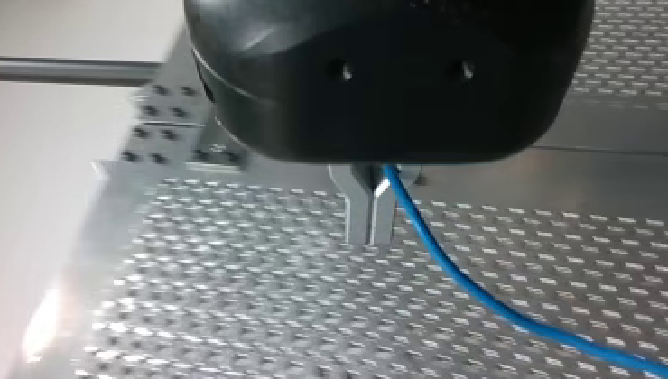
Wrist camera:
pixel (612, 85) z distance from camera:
50.5 cm
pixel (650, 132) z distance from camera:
46.8 cm
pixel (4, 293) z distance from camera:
125.4 cm
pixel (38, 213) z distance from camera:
138.5 cm
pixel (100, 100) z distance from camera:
162.5 cm
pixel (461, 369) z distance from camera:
36.6 cm
